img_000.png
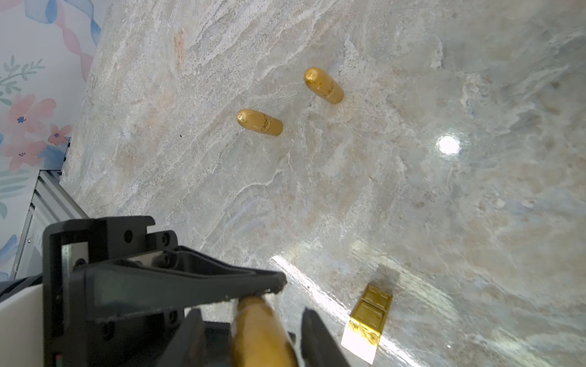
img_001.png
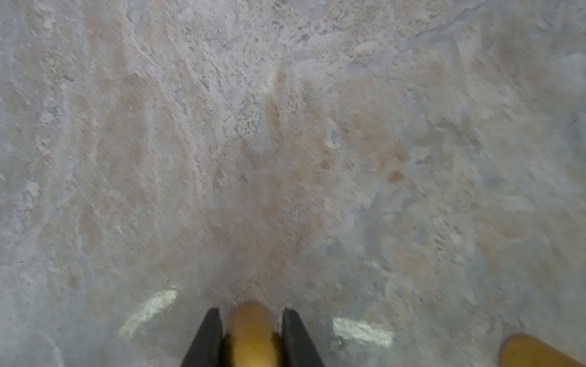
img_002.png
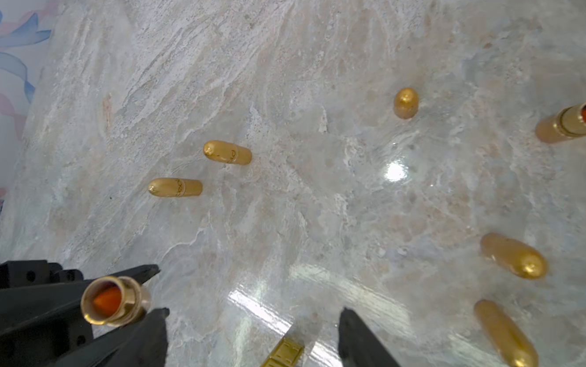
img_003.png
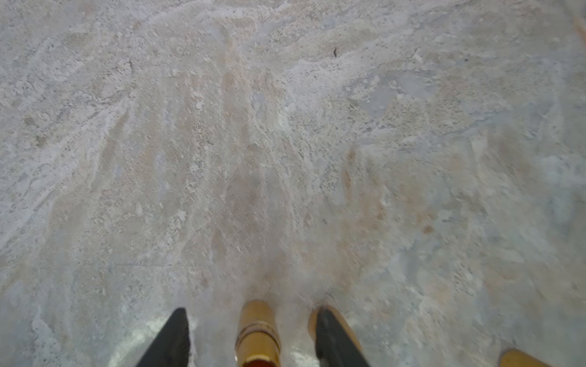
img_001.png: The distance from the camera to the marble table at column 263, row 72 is 11.2 cm.
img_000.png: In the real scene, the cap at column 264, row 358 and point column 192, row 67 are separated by 37.4 cm, point to point.
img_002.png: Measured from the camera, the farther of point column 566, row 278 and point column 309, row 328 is point column 309, row 328.
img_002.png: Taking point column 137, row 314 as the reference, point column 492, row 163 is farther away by 11.7 cm.
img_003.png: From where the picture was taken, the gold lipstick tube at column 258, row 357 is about 10.6 cm away.
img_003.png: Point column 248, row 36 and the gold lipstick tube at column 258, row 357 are 15.5 cm apart.
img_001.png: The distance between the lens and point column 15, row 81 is 9.8 cm.
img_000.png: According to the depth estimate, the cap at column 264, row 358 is 8.7 cm from the camera.
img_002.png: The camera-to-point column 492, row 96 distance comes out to 25.6 cm.
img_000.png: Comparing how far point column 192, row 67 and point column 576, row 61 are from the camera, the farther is point column 192, row 67.
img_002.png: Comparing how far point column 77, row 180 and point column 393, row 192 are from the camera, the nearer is point column 393, row 192.
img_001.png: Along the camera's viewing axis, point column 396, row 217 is 12.0 cm out.
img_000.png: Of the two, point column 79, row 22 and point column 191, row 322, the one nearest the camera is point column 191, row 322.
